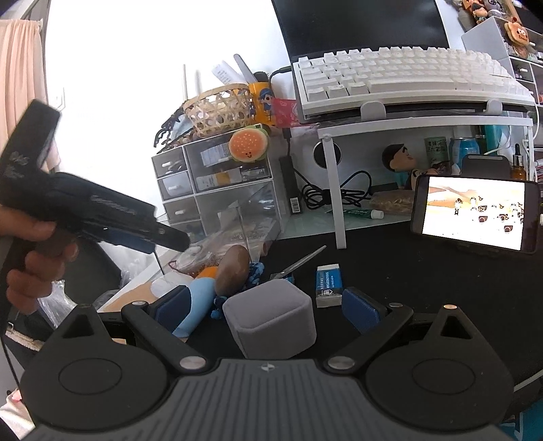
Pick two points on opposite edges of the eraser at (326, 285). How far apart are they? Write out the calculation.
Real size ≈ 2.5 cm
Edge pixels: (315, 287), (343, 284)
Apparent size = √((343 - 315)² + (287 - 284)²) = 28 px
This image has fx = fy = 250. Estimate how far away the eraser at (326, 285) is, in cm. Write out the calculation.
Distance = focal length × real size / apparent size = 250 × 2.5 / 28 = 22.3 cm
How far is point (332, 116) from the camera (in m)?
0.251
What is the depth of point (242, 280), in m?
0.220
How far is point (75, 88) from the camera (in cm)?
55.0
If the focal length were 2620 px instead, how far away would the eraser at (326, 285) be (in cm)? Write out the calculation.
Distance = focal length × real size / apparent size = 2620 × 2.5 / 28 = 233.9 cm
